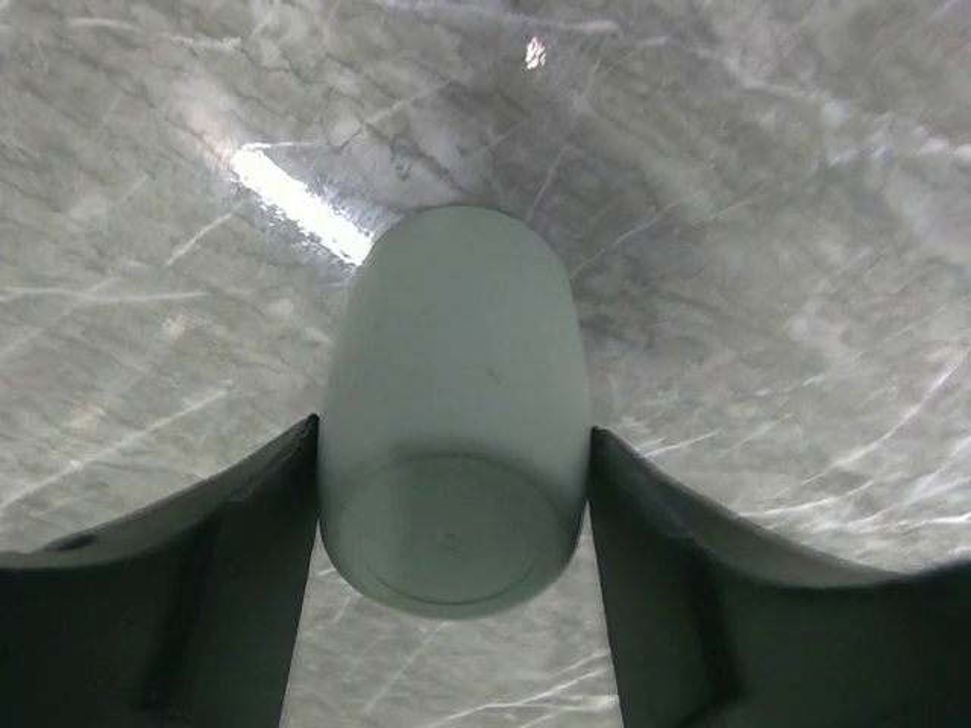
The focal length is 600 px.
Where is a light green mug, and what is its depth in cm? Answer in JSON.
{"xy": [455, 410], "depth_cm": 11.6}
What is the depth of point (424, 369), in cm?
12.3
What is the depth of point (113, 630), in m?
0.061
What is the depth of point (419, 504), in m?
0.118
